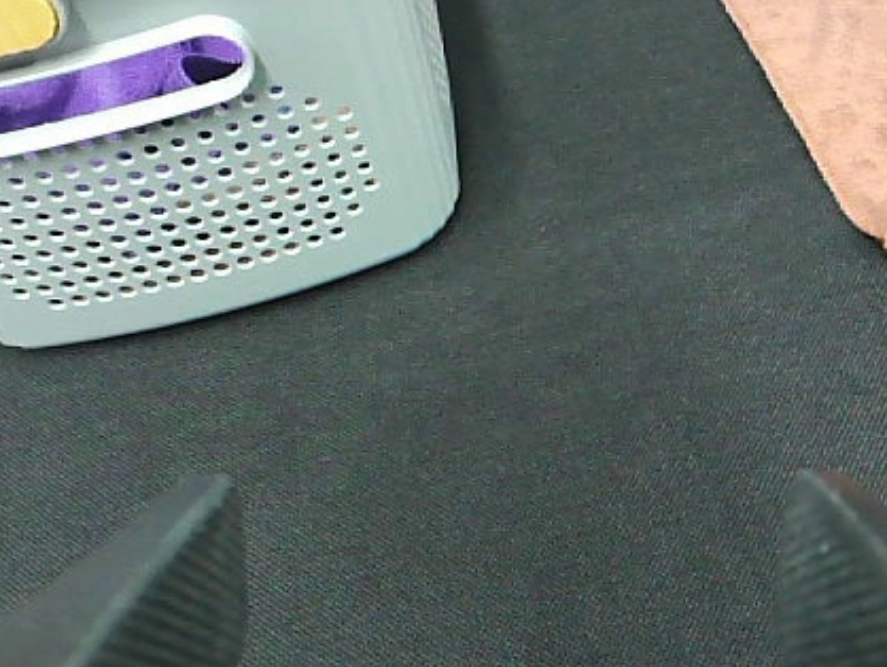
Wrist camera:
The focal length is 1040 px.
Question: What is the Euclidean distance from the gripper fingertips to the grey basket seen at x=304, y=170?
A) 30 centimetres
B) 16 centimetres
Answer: A) 30 centimetres

